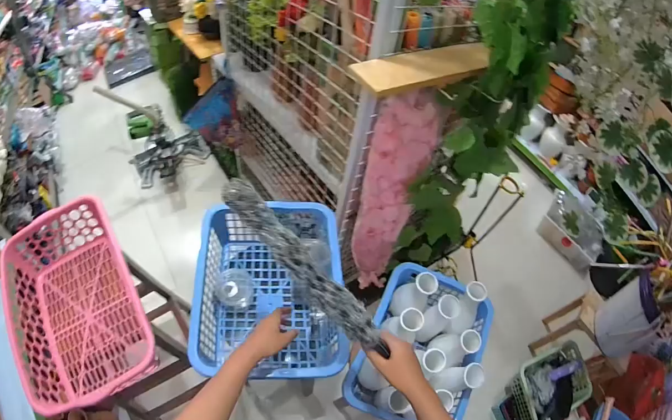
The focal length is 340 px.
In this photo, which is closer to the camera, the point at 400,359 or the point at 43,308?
the point at 400,359

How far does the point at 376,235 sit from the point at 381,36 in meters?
0.504

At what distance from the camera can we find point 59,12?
263.3cm

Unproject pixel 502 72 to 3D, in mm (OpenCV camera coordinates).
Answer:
(325, -263, 559)

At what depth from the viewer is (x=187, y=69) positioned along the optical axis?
1.889 metres

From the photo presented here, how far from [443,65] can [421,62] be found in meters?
0.048

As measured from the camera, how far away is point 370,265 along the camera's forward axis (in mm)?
984

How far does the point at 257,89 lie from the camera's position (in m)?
1.202

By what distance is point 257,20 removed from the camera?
3.099 feet

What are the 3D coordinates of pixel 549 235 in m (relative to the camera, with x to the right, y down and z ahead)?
(1.329, 0.147, 1.807)

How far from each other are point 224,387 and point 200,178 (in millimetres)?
1698

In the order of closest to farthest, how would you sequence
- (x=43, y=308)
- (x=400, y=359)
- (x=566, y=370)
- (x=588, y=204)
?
(x=400, y=359) → (x=43, y=308) → (x=566, y=370) → (x=588, y=204)

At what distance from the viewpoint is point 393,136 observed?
688 millimetres

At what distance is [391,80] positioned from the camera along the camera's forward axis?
0.530 meters

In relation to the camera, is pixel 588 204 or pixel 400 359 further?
pixel 588 204

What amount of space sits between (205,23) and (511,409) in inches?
95.78

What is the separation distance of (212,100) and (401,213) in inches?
38.27

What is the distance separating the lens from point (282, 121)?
112.9 cm

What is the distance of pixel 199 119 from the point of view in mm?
1357

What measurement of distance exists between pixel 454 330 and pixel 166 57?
2.501m

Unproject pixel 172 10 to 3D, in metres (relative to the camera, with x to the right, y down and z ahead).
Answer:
(-0.898, -1.159, 1.534)

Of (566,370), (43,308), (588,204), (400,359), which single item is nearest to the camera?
(400,359)

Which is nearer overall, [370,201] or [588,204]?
[370,201]
